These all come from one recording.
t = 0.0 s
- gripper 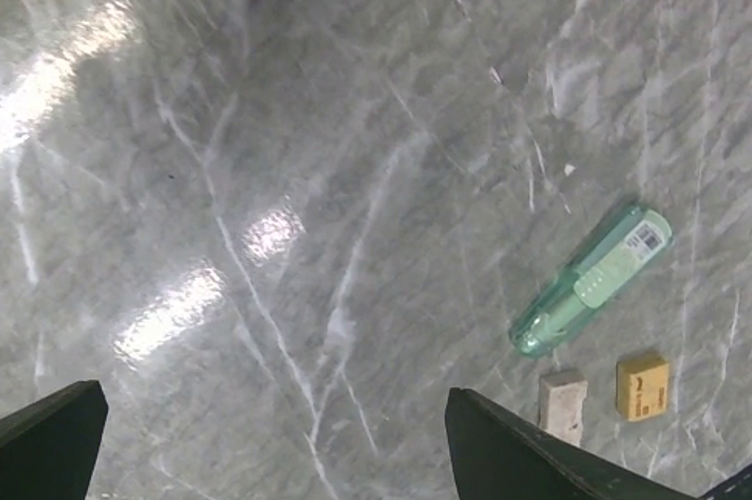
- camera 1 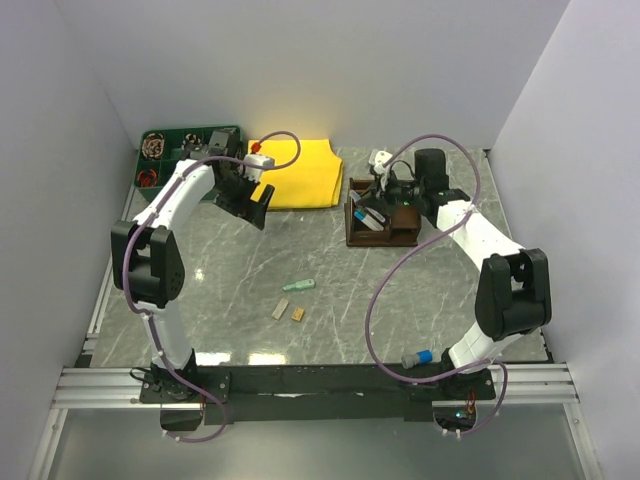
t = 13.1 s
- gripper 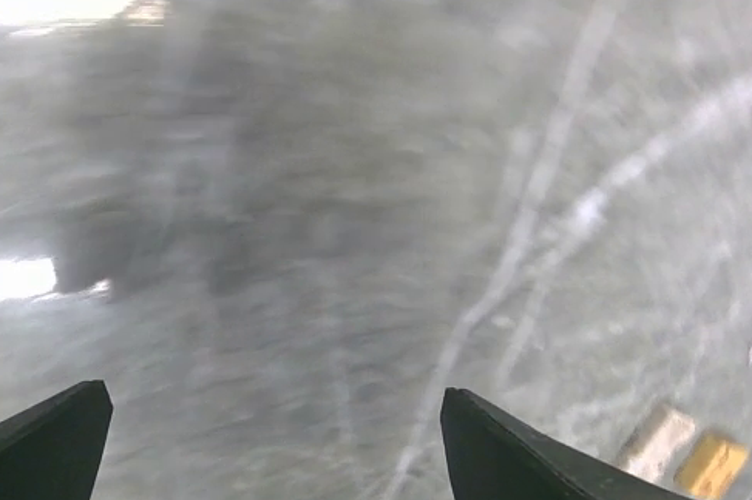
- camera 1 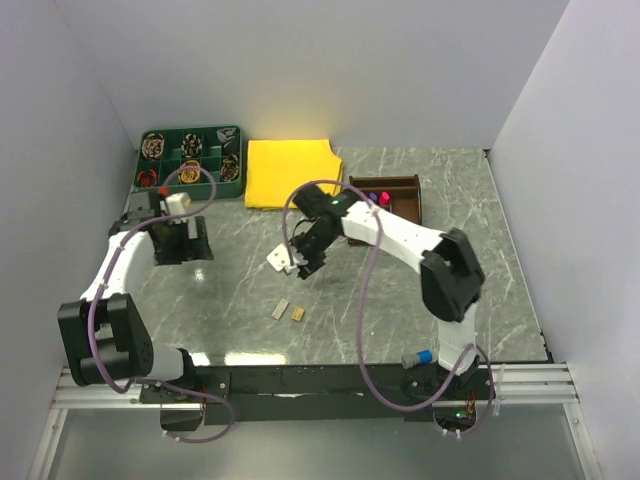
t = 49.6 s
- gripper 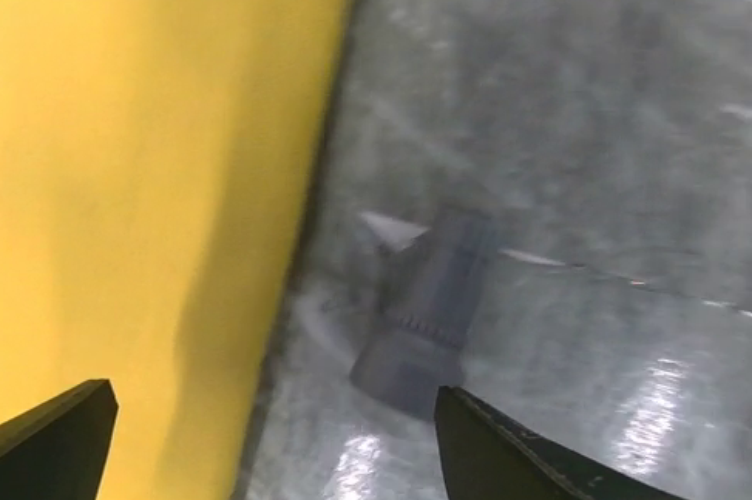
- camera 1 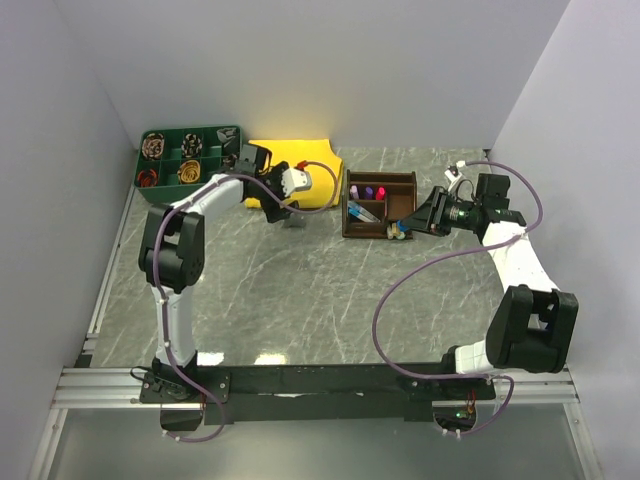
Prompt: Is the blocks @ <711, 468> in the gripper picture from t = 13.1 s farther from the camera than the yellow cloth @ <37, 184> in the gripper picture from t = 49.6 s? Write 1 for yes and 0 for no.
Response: 1

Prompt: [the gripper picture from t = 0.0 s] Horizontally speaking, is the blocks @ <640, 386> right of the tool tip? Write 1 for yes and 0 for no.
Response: 1

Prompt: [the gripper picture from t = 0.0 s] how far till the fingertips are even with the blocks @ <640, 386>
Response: around 95 mm

